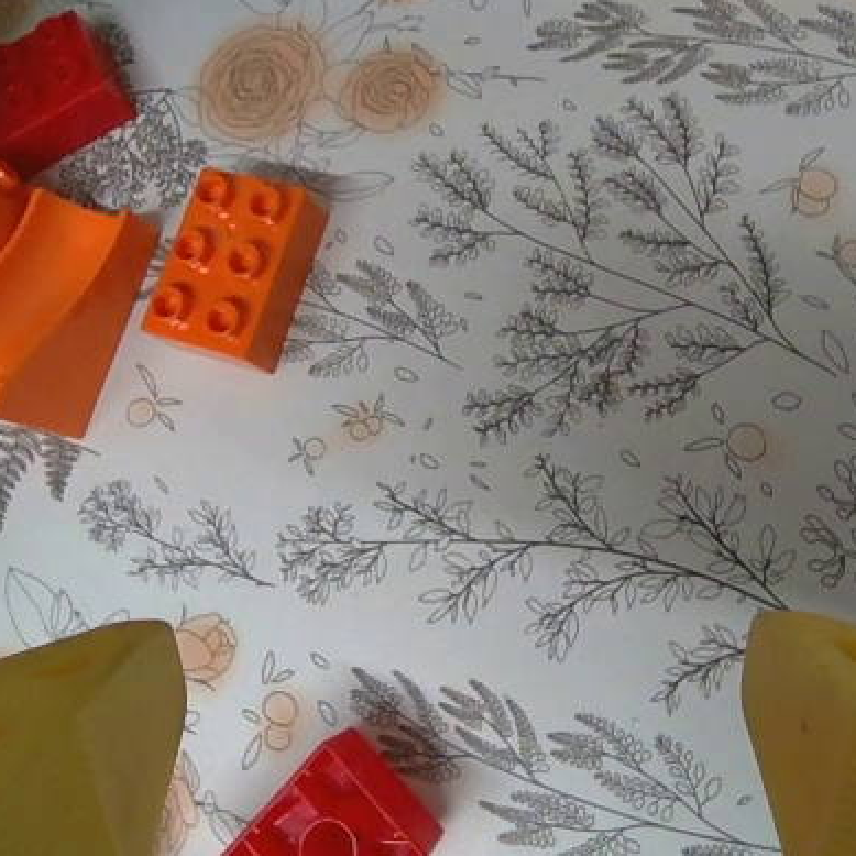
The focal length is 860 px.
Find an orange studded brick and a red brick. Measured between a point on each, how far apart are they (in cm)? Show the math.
Orange studded brick: at (236, 265), depth ≈ 22.2 cm
Red brick: at (42, 86), depth ≈ 25.0 cm
Difference across the image ≈ 8.4 cm
Depth difference = 25.0 − 22.2 = 2.8 cm
Distance = √(difference across the image² + depth difference²) = √(8.4² + 2.8²) = 8.9 cm
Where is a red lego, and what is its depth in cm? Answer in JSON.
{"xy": [333, 808], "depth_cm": 18.2}
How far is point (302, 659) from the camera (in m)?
0.212
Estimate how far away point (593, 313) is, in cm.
22.2
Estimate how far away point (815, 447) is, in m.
0.203
